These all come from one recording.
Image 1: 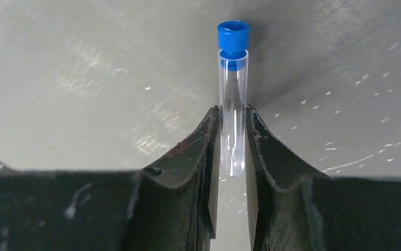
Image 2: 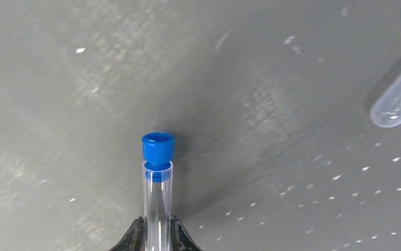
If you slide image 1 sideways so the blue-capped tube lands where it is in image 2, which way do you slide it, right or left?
Left
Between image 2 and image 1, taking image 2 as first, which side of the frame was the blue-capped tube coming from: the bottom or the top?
The bottom
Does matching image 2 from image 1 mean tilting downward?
No
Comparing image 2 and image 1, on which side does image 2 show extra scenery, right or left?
Right
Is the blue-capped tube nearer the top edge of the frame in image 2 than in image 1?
No
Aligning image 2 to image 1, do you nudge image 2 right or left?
Right
